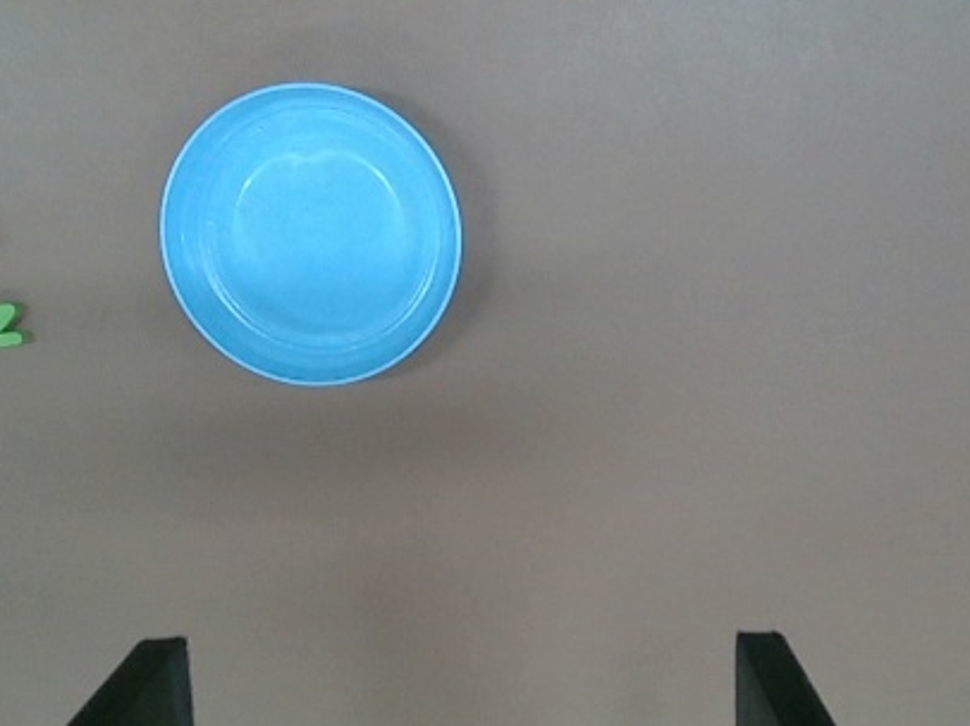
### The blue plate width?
Maybe 19.9 centimeters.

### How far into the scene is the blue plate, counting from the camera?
I'd say 62.2 centimeters.

